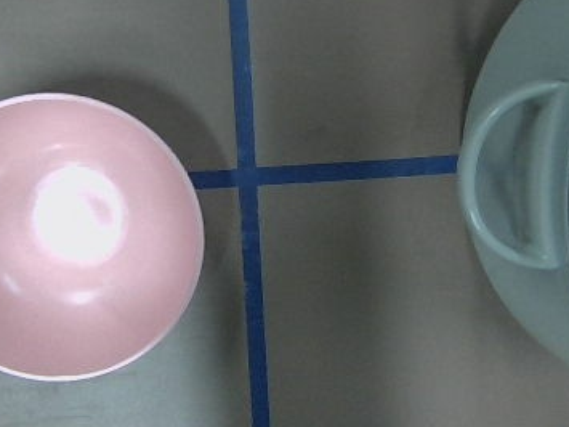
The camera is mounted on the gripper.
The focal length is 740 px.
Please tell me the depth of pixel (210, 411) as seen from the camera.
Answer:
16 inches
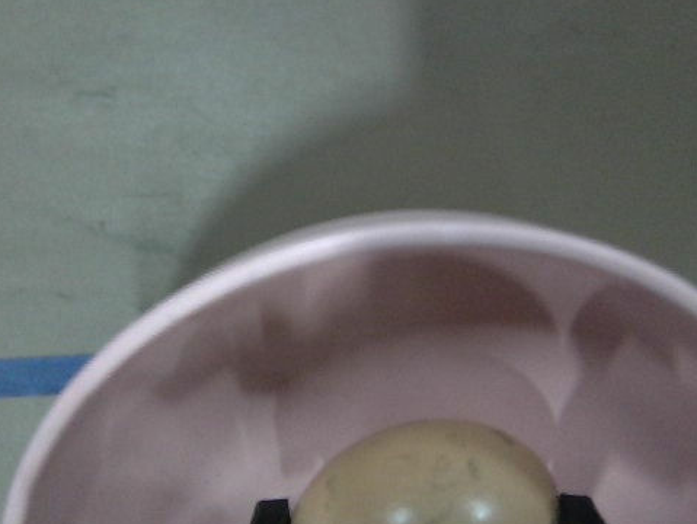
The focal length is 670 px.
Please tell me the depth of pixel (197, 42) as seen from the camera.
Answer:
5 inches
